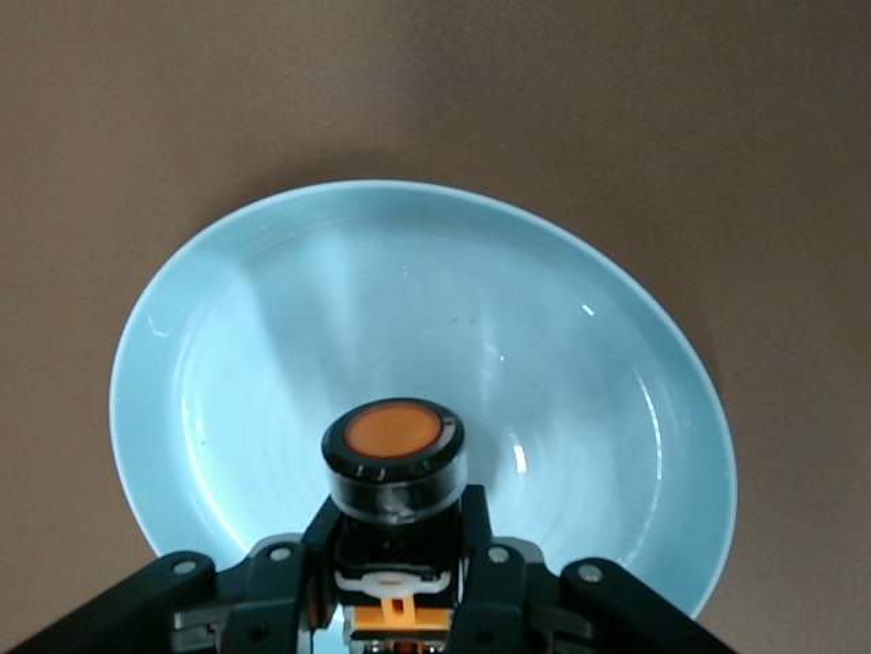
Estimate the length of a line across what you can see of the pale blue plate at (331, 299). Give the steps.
Physical span ~ 16.9 cm
Opposite edges: (117, 355), (722, 416)
Span in the image = sqrt((722 - 117)**2 + (416 - 355)**2) = 608 px
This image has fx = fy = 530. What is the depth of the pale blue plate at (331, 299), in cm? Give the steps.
Depth = focal length * physical span / span in the image = 530 * 16.9 / 608 = 14.7 cm
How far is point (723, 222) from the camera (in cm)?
13.0
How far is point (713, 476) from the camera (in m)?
0.139
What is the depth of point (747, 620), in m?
0.171
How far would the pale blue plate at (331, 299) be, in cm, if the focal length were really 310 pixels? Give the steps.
Depth = focal length * physical span / span in the image = 310 * 16.9 / 608 = 8.6 cm
